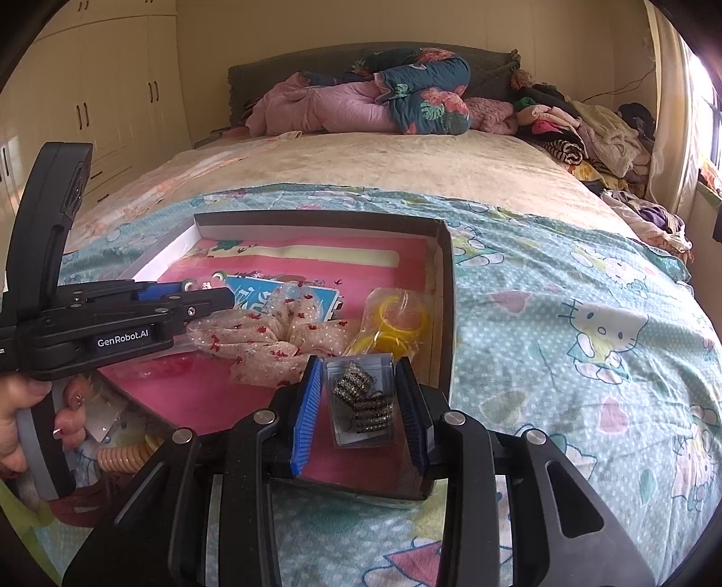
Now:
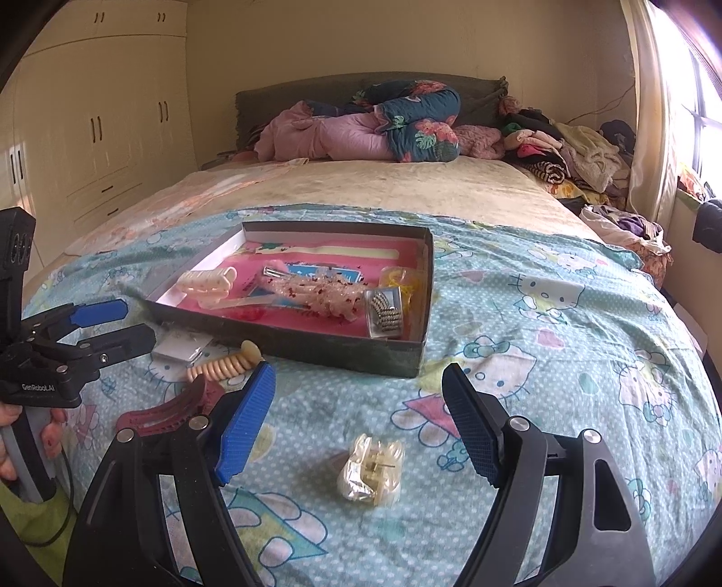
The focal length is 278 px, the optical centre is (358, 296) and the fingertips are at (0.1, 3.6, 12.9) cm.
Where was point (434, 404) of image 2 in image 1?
[435, 565]
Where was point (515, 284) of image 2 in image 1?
[567, 315]
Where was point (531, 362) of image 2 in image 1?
[590, 468]
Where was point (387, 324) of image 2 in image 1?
[366, 424]
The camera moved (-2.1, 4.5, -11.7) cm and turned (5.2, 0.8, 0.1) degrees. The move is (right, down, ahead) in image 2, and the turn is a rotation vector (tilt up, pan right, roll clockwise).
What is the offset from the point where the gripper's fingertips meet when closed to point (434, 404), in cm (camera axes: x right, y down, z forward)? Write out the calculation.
In image 1: (435, 565)
Lens distortion: too large to triangulate
Depth by eye ≈ 17.8 cm
Right of the camera ≈ 5.3 cm
Down from the camera ≈ 7.5 cm
From the fingertips = (right, down, depth) - fingertips = (5.3, 7.5, 17.8) - (0.1, 3.6, 12.9) = (5.2, 3.9, 4.9) cm
Between the fingers? no
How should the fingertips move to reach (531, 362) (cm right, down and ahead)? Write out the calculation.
In image 1: (590, 468)
Lens distortion: too large to triangulate
Depth by eye ≈ 19.8 cm
Right of the camera ≈ 14.8 cm
Down from the camera ≈ 5.7 cm
From the fingertips = (right, down, depth) - fingertips = (14.8, 5.7, 19.8) - (0.1, 3.6, 12.9) = (14.7, 2.1, 6.9) cm
Between the fingers? no
